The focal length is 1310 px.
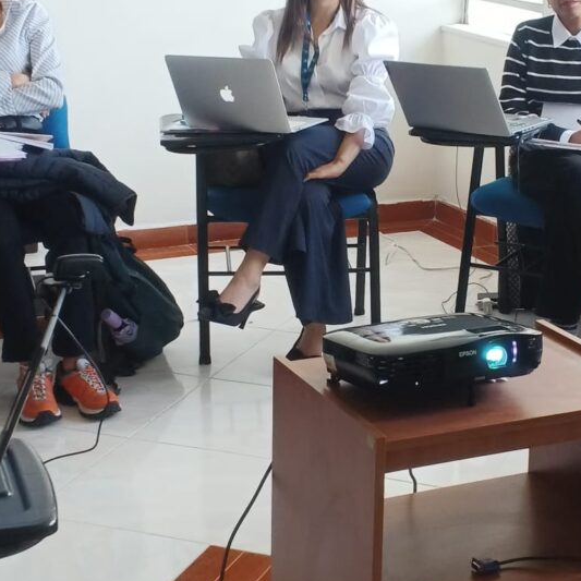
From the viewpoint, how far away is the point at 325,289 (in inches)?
144

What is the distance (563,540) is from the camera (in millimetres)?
2057

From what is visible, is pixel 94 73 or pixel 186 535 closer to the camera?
pixel 186 535

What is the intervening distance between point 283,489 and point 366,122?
1.85m

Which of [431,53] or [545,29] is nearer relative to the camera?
[545,29]

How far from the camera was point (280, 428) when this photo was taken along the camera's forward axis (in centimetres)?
205

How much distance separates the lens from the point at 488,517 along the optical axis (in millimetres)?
2146

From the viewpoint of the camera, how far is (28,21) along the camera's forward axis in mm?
3760

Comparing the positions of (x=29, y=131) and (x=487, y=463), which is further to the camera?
(x=29, y=131)

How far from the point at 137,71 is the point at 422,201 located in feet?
4.30

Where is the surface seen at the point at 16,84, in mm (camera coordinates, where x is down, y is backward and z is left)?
(-579, -3706, 766)

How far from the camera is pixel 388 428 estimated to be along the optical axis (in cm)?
176

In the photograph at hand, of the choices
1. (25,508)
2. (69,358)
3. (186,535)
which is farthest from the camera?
(69,358)

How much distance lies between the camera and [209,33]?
4818 millimetres

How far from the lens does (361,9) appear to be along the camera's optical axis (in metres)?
3.82

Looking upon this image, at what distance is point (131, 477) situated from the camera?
10.2ft

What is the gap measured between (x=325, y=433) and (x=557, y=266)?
1995 millimetres

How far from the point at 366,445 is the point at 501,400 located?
25 centimetres

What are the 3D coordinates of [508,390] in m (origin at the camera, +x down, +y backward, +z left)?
(0.15, -1.93, -0.32)

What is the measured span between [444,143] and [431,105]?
12 centimetres

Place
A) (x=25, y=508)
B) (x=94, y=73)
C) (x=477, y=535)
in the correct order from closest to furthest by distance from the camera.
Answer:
(x=25, y=508)
(x=477, y=535)
(x=94, y=73)

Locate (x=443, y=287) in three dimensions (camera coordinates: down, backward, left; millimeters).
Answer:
(-11, -4492, -525)

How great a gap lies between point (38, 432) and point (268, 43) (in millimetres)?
1346
